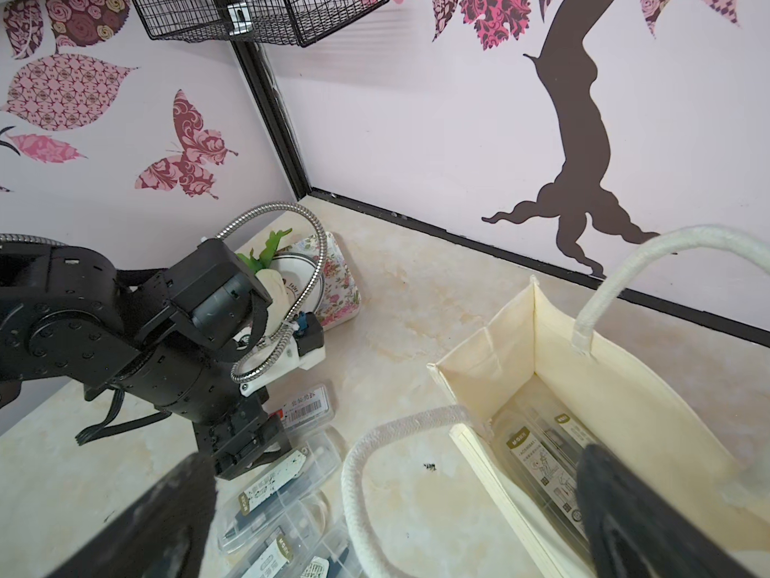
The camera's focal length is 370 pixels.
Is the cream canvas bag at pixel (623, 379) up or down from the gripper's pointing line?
Down.
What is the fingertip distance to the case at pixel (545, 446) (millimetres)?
296 mm.
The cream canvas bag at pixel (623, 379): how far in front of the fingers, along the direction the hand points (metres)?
0.146 m.
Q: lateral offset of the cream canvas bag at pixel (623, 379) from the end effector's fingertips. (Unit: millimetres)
Right: 165 mm.
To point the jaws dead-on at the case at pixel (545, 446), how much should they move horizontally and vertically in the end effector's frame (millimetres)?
Right: 134 mm; down: 202 mm.
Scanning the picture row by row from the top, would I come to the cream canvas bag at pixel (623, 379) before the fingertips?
Yes.
